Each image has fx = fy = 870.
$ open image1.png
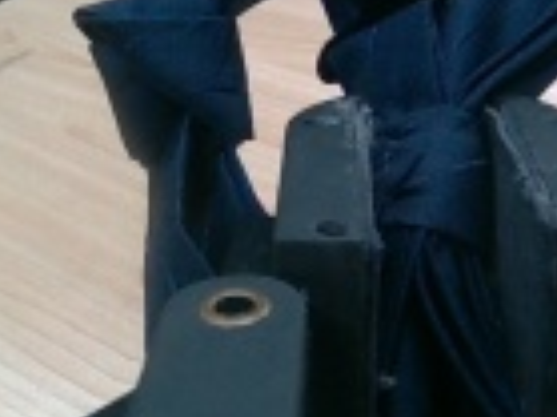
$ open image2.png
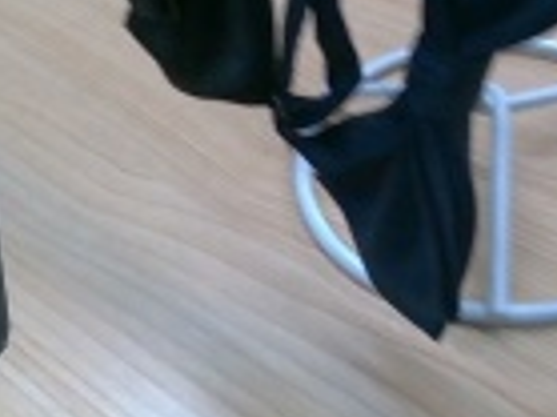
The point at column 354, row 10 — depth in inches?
Roughly 14 in.

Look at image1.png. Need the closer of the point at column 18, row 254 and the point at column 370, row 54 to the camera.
The point at column 370, row 54.

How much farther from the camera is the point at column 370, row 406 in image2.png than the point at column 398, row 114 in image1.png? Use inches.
5 in.

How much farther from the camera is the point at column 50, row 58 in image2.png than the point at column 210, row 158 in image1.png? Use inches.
10 in.

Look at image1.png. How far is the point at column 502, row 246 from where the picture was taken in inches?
Roughly 4 in.

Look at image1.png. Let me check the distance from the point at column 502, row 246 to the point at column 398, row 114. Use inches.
Roughly 1 in.

